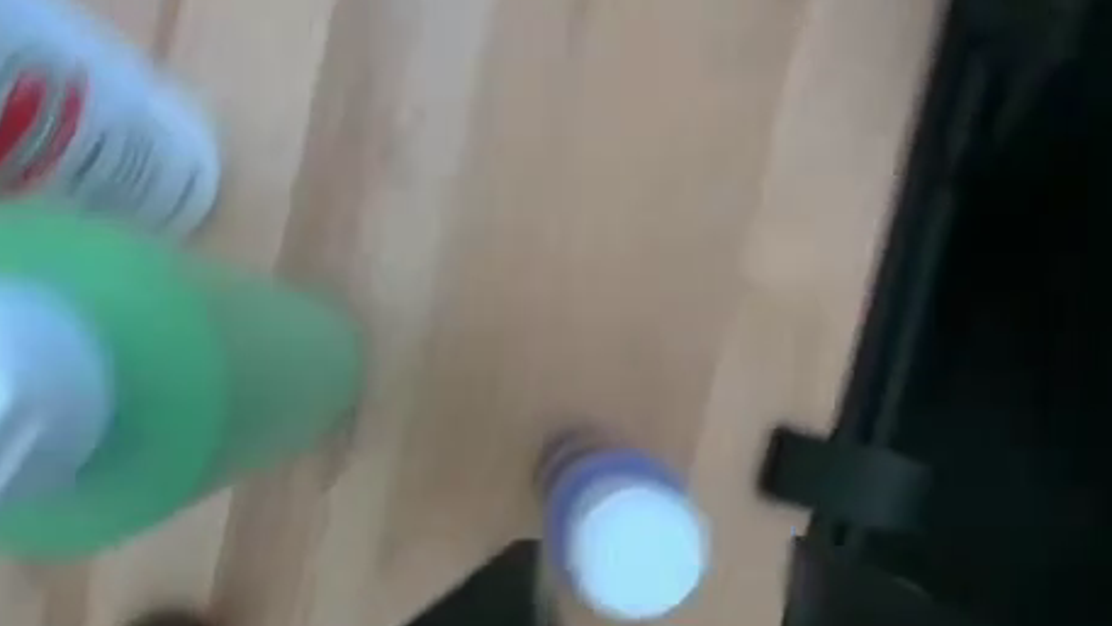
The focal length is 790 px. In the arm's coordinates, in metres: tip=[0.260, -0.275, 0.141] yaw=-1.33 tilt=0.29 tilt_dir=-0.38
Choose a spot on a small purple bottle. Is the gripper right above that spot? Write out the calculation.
Small purple bottle: at (626, 529)
Going straight down, the gripper lands at: (599, 498)
Error right in the picture: about 0.005 m
Error up in the picture: about -0.006 m
Picture right, in the arm's axes = (cos(yaw), sin(yaw)) = (cos(-1.33), sin(-1.33)) = (0.238, -0.971)
Picture up, in the arm's axes = (-sin(yaw), cos(yaw)) = (0.971, 0.238)
Move = error right * picture right + error up * picture up = 0.005 * (0.238, -0.971) + (-0.006) * (0.971, 0.238) = (-0.005, -0.006) m
Goal = tip + move = (0.260, -0.275) + (-0.005, -0.006) = (0.255, -0.281) m
Length of the move = sqrt((-0.005)^2 + (-0.006)^2) = 0.008 m
Lined up (within 0.02 m)? 0.008 < 0.02, so yes
